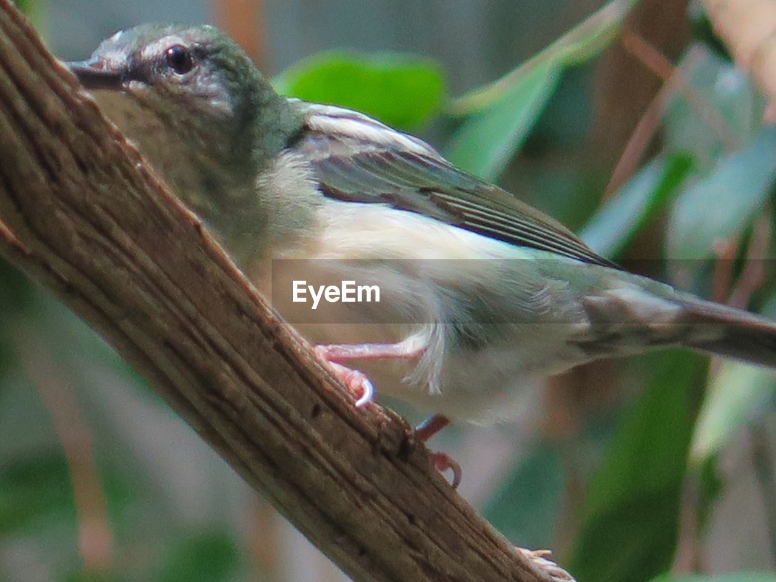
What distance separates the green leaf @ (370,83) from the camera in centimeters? around 32.7 centimeters
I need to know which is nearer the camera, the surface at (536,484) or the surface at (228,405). the surface at (228,405)
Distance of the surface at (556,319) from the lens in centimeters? around 26.5 centimeters
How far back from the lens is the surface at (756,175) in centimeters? around 30.7 centimeters
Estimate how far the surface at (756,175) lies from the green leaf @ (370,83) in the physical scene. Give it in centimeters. around 8.7 centimeters
